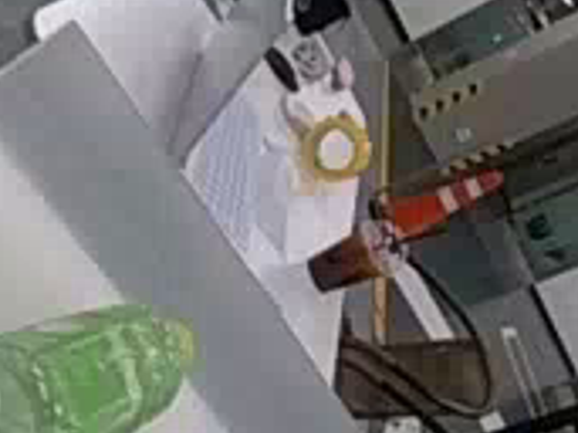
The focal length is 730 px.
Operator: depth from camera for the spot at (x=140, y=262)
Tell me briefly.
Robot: It's 443 millimetres away.
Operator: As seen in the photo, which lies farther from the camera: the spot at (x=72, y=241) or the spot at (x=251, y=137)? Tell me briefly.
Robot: The more distant is the spot at (x=251, y=137).
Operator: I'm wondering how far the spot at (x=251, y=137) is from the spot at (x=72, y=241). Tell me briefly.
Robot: They're about 746 millimetres apart.
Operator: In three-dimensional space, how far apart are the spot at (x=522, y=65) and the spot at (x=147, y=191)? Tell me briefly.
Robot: Estimated: 7956 millimetres.
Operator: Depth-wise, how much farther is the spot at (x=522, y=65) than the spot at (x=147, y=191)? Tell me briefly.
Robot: The spot at (x=522, y=65) is farther by 7380 millimetres.
